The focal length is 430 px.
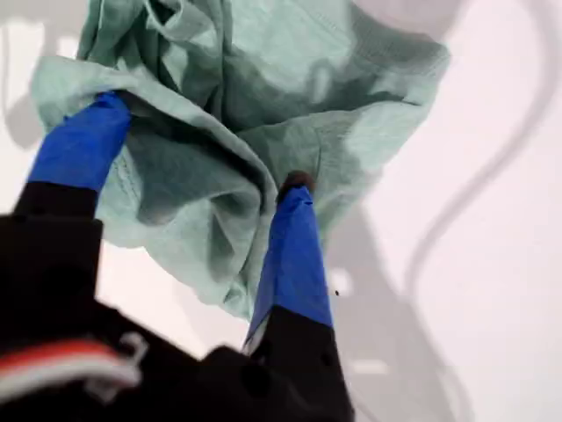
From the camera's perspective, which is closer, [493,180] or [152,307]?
[493,180]

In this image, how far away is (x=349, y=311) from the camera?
25.0 cm

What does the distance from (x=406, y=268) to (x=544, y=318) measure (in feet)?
0.22

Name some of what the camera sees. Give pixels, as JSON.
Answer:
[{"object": "cloth", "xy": [264, 115]}]

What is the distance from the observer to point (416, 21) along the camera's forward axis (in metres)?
0.19

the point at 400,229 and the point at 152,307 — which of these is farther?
the point at 152,307

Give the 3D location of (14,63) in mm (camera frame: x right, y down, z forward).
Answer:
(-197, -110, 325)

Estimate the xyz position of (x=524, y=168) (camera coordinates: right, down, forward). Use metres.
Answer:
(0.111, -0.019, 0.195)

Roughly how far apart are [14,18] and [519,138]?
0.34 meters

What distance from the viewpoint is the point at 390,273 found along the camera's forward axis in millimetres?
233

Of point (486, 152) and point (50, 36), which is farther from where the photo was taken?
point (50, 36)

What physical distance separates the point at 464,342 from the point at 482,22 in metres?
0.15

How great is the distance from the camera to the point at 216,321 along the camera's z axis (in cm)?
29.9

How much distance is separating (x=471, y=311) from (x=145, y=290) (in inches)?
8.75

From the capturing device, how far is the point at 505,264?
0.21 meters

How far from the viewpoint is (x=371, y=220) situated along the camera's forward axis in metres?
0.23

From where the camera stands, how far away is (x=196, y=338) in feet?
1.02

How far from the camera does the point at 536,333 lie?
0.21m
